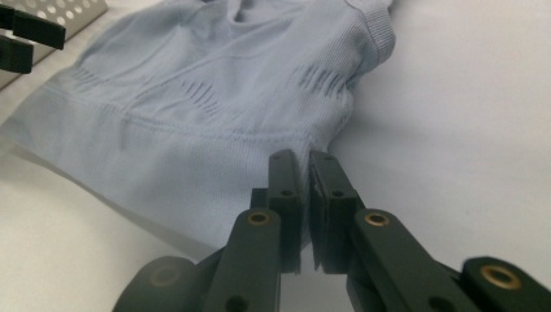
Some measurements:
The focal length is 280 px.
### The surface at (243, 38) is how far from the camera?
0.252 m

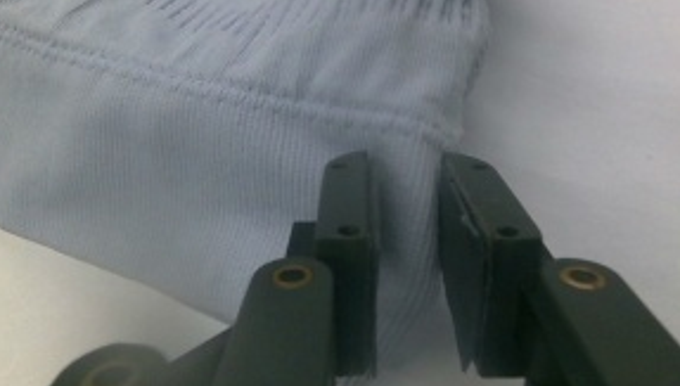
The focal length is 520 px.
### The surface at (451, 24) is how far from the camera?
0.105 m

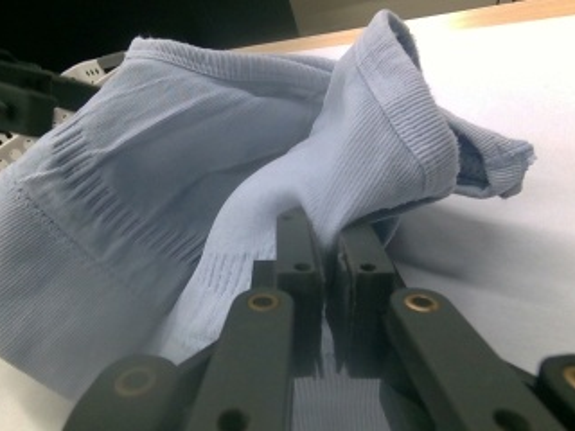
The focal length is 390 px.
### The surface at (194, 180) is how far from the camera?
0.179 m

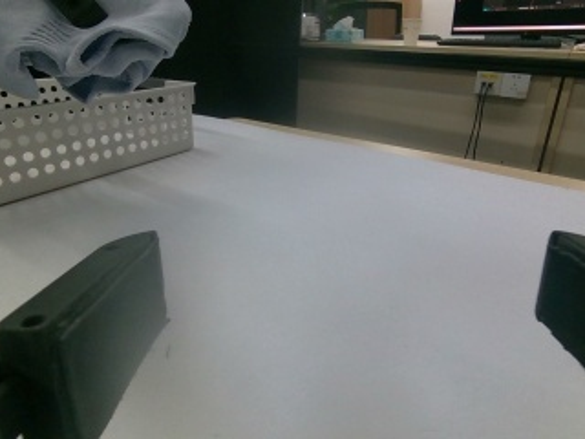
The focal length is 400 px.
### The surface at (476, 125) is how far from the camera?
1.395 m

